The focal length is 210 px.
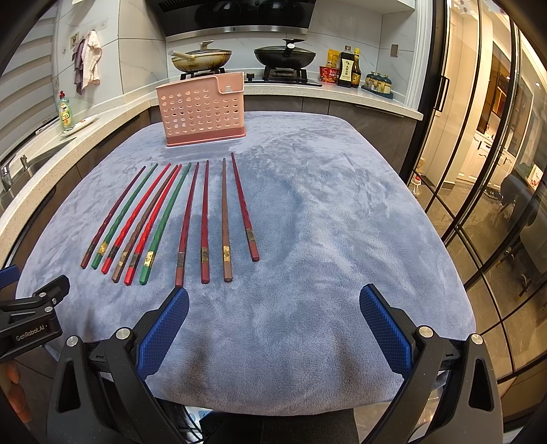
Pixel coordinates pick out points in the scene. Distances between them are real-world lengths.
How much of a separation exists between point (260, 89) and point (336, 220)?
29.43 inches

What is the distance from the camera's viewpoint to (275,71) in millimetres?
902

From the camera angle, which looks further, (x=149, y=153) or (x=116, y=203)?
(x=149, y=153)

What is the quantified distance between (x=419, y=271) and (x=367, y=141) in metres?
0.372

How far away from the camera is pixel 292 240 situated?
0.735 feet

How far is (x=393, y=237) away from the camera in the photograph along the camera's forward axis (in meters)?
0.231

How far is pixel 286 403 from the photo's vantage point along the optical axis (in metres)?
0.116

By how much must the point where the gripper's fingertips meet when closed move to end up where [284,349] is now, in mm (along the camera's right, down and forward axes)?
(7, 57, 18)

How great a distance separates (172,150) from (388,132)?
0.992 meters

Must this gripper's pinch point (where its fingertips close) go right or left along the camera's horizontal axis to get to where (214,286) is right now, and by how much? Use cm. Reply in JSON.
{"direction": "left", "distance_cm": 5.7}

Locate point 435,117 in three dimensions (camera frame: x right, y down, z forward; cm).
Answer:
(91.2, -64.2, 81.8)

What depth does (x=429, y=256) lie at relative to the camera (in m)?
0.211

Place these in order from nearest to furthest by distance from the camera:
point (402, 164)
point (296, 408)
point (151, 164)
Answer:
point (296, 408), point (151, 164), point (402, 164)

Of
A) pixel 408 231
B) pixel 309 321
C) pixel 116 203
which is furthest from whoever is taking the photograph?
pixel 116 203

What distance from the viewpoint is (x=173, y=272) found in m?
0.193

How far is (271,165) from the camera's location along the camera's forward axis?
33.5 cm

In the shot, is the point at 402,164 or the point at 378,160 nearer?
the point at 378,160

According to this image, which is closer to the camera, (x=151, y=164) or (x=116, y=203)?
(x=116, y=203)

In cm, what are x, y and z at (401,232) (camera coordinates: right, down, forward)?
(16.3, 0.3, 23.9)

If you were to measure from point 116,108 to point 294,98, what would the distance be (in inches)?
31.99

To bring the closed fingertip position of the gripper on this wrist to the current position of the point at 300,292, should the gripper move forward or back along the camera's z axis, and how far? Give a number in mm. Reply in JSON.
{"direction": "forward", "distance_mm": 53}

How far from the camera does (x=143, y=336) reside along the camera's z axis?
0.064 metres

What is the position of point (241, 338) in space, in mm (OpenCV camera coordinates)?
(-27, 87, 153)

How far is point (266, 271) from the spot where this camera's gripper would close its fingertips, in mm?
70

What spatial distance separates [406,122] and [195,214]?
1109 mm

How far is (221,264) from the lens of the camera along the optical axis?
20.4cm

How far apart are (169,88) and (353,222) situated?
0.421 metres
